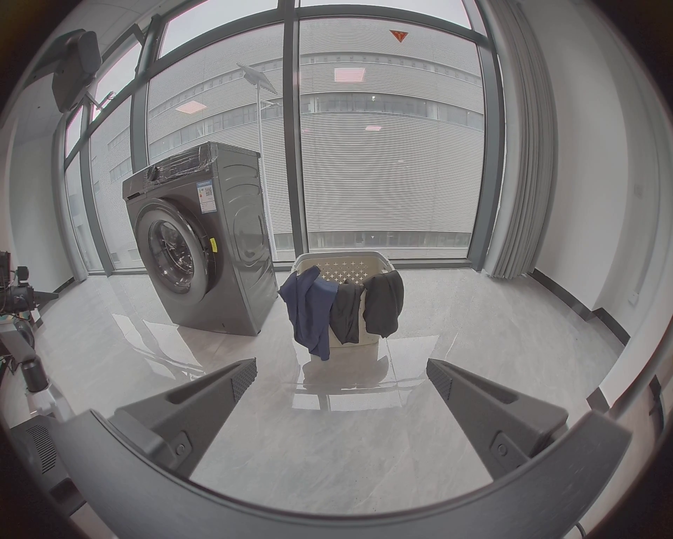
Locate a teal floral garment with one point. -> I don't see a teal floral garment.
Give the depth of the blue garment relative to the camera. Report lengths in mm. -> About 584 mm.
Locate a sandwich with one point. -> This photo doesn't show any sandwich.
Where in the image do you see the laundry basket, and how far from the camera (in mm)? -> column 344, row 265, 840 mm
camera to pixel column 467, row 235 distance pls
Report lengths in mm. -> Around 1366 mm.
